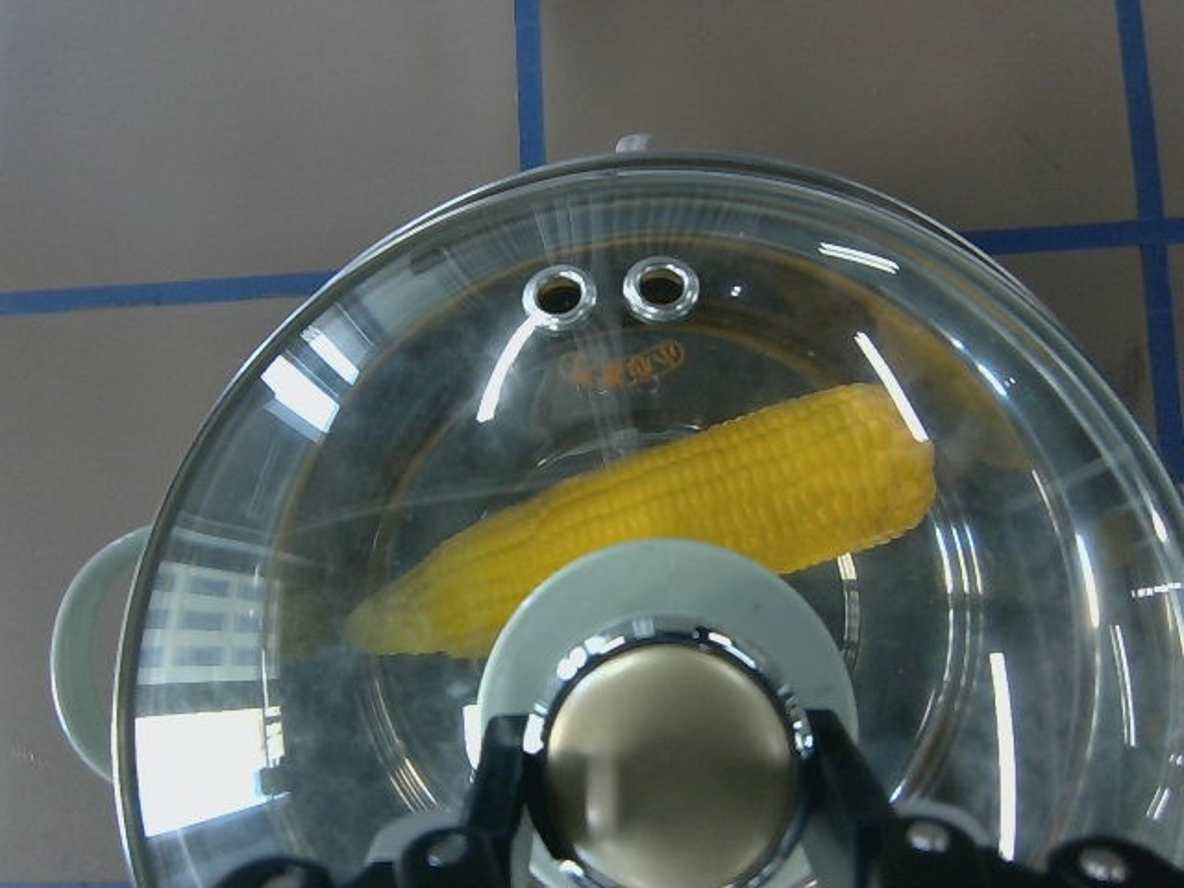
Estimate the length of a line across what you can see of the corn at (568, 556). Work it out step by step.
Physical size ≈ 16.9 cm
Edges: (346, 627), (928, 442)
Size in the image = √((928 - 346)² + (627 - 442)²) = 611 px
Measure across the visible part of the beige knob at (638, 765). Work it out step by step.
Physical size ≈ 4.1 cm
Edges: (546, 765), (796, 765)
Size in the image = 796 - 546 = 250 px
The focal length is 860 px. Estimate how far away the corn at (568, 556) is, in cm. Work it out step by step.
Distance = focal length × physical size / size in the image = 860 × 16.9 / 611 = 23.8 cm
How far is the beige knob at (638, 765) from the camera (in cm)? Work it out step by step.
Distance = focal length × physical size / size in the image = 860 × 4.1 / 250 = 14.1 cm
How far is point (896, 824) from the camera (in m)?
0.114
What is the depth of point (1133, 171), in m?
0.331
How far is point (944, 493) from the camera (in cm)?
22.8
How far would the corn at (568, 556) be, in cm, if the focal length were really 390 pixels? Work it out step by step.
Distance = focal length × physical size / size in the image = 390 × 16.9 / 611 = 10.8 cm
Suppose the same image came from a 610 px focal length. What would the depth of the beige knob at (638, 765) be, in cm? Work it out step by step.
Distance = focal length × physical size / size in the image = 610 × 4.1 / 250 = 10.0 cm
